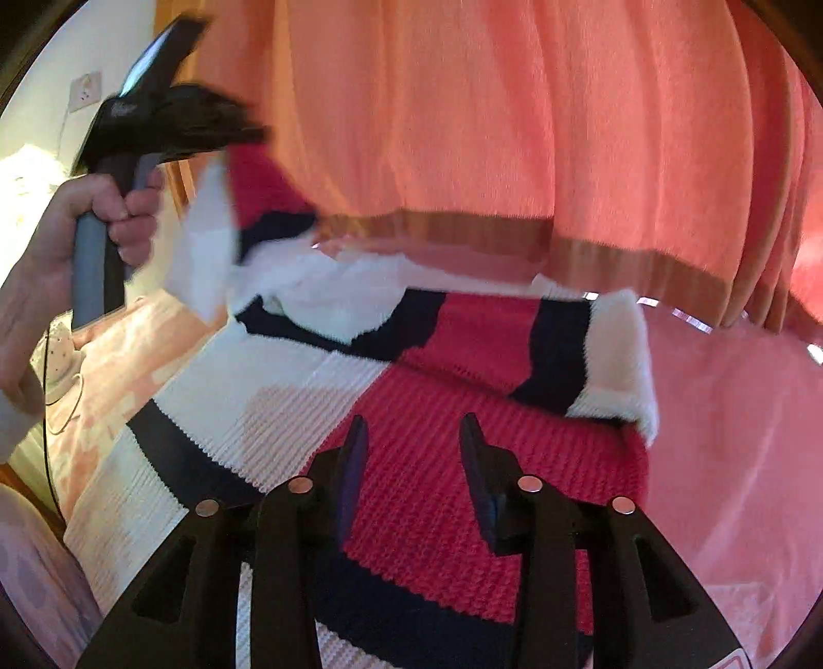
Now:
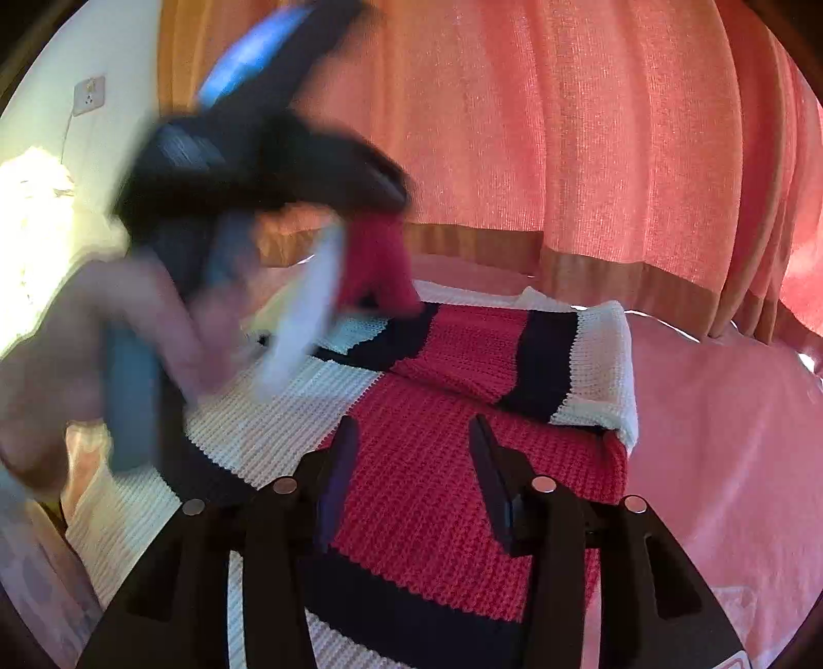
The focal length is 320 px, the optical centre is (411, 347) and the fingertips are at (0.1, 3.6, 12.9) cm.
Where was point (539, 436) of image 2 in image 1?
[556, 430]
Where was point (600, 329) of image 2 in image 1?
[614, 318]
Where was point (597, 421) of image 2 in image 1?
[616, 413]
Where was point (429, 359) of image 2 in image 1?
[438, 349]
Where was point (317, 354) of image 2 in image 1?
[320, 345]
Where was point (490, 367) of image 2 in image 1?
[502, 357]
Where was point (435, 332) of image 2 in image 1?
[444, 321]
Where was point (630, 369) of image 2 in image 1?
[647, 359]
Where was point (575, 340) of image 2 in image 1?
[589, 329]
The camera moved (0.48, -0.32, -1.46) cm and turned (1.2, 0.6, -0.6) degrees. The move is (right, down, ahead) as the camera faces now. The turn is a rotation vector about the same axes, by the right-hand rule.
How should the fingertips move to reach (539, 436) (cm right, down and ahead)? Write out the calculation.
In image 1: (556, 430)
Lens distortion: too large to triangulate
Depth: about 23.0 cm
Right of the camera: about 10.1 cm
Down from the camera: about 7.0 cm
From the fingertips = (right, down, depth) - fingertips = (10.1, 7.0, 23.0) - (0.1, 3.6, 12.9) = (10.0, 3.4, 10.1) cm
Would the fingertips close on that exact spot? no
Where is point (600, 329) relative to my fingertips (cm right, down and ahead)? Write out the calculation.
In image 1: (614, 318)
Lens distortion: too large to triangulate
Depth: about 29.6 cm
Right of the camera: about 20.0 cm
Down from the camera: about -1.9 cm
From the fingertips = (right, down, depth) - fingertips = (20.0, -1.9, 29.6) - (0.1, 3.6, 12.9) = (19.9, -5.5, 16.7) cm
Would the fingertips close on that exact spot? no
